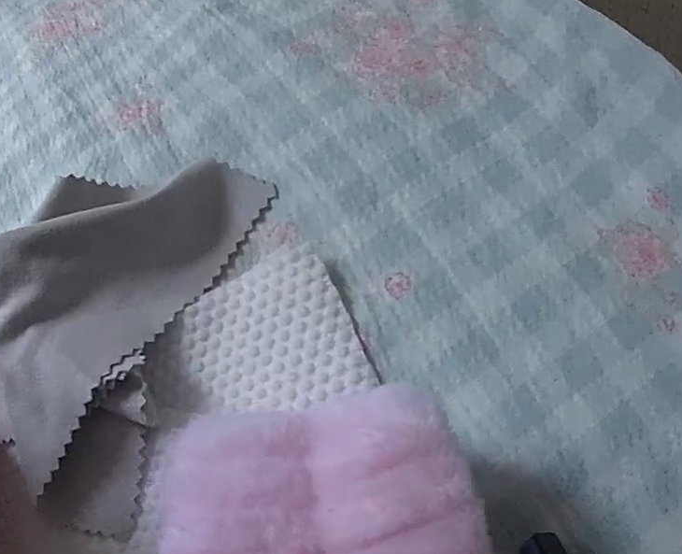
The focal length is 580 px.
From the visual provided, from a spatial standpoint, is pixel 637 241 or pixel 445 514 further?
pixel 637 241

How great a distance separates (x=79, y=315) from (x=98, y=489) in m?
0.04

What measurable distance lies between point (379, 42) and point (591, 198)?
3.32 inches

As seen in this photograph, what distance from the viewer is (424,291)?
0.14 m

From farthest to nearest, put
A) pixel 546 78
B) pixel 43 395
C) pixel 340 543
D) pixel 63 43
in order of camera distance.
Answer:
pixel 63 43, pixel 546 78, pixel 43 395, pixel 340 543

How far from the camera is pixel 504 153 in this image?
0.15 meters

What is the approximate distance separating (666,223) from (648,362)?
0.04m

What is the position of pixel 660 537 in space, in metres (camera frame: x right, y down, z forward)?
(0.071, 0.054, 0.103)

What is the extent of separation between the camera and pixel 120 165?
17.9 cm

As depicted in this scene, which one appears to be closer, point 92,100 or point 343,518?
point 343,518

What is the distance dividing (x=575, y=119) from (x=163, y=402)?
0.440 ft

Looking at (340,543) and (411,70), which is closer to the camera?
(340,543)

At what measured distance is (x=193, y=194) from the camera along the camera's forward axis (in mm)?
155

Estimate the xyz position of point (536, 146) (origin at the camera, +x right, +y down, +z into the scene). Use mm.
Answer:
(53, -38, 149)

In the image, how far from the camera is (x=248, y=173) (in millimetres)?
166

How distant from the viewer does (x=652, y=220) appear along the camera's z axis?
13.3 cm

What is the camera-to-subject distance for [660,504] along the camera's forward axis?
0.11 meters

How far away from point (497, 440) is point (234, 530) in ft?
0.23

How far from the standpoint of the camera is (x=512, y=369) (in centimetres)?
12.7

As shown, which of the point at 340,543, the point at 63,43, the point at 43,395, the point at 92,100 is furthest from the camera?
the point at 63,43

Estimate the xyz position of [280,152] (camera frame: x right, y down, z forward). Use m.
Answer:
(-0.018, -0.037, 0.166)

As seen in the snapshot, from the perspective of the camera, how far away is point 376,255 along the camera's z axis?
146 millimetres

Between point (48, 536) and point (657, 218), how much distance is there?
0.18 m
